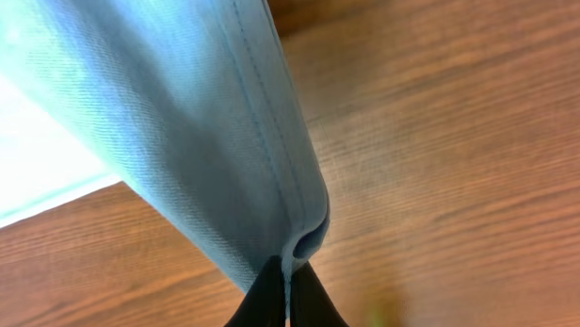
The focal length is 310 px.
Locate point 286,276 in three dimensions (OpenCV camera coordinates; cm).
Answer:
(-0.1, 2.9, 7.8)

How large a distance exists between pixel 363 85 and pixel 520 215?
139 millimetres

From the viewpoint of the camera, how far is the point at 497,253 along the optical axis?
0.701ft

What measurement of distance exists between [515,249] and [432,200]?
8.1cm

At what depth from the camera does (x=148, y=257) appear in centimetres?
22.0

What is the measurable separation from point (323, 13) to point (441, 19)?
0.050m

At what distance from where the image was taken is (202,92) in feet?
0.418

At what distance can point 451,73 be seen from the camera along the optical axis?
0.142 m

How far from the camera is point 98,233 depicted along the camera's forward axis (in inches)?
8.08

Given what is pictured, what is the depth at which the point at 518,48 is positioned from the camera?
135 millimetres

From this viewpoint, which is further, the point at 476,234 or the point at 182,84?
the point at 476,234

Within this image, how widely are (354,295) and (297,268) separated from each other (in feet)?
0.613

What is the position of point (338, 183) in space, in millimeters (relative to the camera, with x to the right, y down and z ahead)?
(28, 12, 179)

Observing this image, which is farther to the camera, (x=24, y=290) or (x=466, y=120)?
(x=24, y=290)

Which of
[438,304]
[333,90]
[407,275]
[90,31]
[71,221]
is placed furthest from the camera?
[438,304]

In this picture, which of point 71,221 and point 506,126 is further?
point 71,221

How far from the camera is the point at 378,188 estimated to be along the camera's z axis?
0.181 metres

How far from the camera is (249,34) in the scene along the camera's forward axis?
12.5cm

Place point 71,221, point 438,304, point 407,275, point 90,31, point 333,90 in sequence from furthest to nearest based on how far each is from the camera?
point 438,304 > point 407,275 > point 71,221 > point 333,90 > point 90,31

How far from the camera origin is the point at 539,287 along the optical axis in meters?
0.236

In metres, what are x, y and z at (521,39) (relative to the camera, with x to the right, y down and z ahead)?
(0.101, -0.054, 0.133)

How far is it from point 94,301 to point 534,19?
0.343 meters

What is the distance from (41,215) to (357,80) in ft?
0.701
